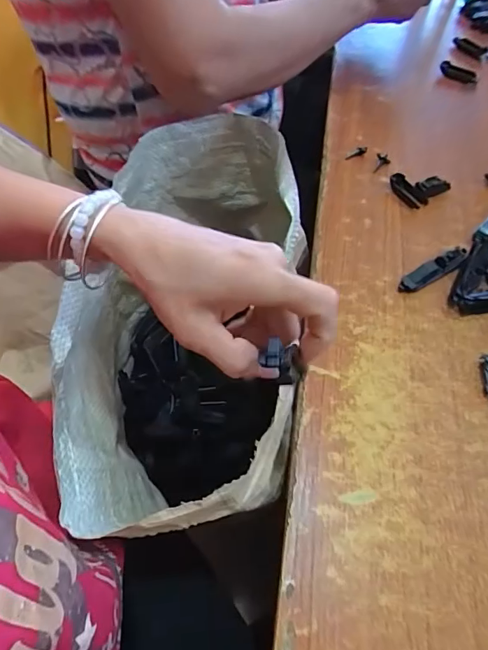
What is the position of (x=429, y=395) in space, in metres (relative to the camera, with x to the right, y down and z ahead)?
(0.155, 0.059, 0.358)

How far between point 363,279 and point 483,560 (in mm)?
247

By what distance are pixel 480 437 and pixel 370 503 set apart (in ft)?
0.351

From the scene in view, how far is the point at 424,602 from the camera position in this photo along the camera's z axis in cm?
28.4

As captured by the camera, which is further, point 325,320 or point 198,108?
point 198,108

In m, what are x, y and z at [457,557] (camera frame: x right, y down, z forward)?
(0.148, 0.161, 0.297)

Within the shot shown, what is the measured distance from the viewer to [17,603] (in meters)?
0.165

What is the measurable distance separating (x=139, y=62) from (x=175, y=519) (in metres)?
0.465

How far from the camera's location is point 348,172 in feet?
1.635

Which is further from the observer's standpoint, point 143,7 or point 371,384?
point 143,7

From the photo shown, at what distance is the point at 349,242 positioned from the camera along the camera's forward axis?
17.61 inches

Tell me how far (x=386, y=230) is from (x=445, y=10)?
1.764 ft

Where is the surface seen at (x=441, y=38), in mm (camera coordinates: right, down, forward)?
(308, -447, 667)

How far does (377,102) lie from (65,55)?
39.1 centimetres

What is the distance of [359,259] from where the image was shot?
431 mm

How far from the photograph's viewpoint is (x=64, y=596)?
0.196 meters

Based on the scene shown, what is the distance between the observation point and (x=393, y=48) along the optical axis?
66.0 centimetres

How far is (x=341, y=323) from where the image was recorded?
1.302ft

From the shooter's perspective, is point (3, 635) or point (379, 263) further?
point (379, 263)

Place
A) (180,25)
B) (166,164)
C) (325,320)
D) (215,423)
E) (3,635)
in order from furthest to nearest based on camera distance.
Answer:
(215,423) → (166,164) → (180,25) → (325,320) → (3,635)

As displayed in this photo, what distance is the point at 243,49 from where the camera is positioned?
1.333 ft

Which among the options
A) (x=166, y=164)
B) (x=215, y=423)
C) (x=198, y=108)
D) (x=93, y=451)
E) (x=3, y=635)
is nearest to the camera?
(x=3, y=635)

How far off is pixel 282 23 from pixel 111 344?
1.312ft
